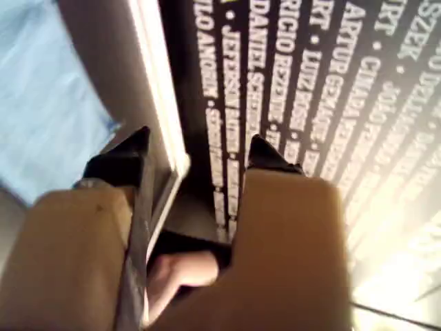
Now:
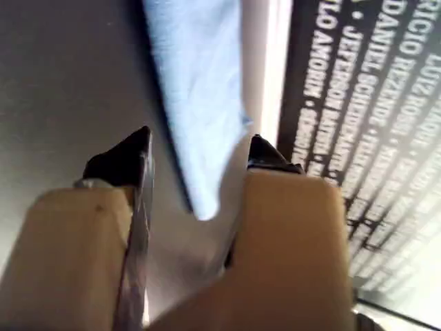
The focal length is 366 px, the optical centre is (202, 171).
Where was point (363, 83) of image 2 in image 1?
[253, 81]
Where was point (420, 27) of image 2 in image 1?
[288, 25]
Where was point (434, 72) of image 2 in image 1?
[311, 68]
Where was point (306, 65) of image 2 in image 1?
[199, 67]
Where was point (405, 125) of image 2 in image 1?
[301, 120]
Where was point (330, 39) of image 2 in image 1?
[212, 40]
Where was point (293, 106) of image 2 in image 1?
[198, 107]
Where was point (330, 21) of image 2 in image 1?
[207, 22]
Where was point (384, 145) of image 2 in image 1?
[288, 139]
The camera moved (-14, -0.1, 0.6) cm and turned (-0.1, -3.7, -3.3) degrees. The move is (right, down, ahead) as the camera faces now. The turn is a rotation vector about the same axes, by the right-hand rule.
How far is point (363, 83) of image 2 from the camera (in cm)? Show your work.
In image 1: (253, 81)
Lens distortion: small
With the camera's turn undone = (253, 81) rotated by (0.1, 3.7, 3.3) degrees = (283, 83)
Parallax in x = 283 - 363 = -80 px
Pixels from centre = 283 - 202 = 81 px
Depth = (focal length · move right - pixels from centre · move ahead) / parallax = (366 · (-14) - 81 · 0.6) / (-80) = (-5124 - 48.6) / (-80) = -5172.6 / (-80) = 64.7 cm
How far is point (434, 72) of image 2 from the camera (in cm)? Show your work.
In image 1: (311, 68)
Lens distortion: small
With the camera's turn undone = (311, 68) rotated by (0.1, 3.7, 3.3) degrees = (343, 72)
Parallax in x = 343 - 434 = -91 px
Pixels from centre = 343 - 202 = 141 px
Depth = (focal length · move right - pixels from centre · move ahead) / parallax = (366 · (-14) - 141 · 0.6) / (-91) = (-5124 - 84.6) / (-91) = -5208.6 / (-91) = 57.2 cm
